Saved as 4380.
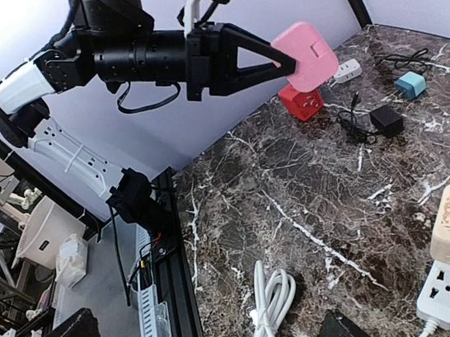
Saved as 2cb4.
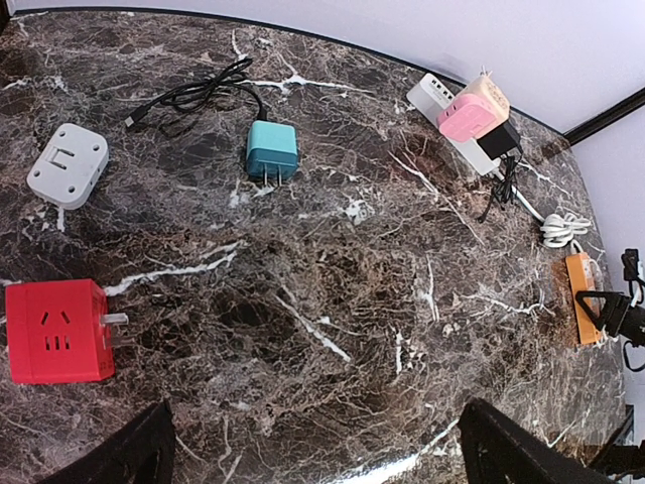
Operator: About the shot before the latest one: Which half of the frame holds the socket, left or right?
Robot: Right
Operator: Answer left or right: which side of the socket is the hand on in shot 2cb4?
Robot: Right
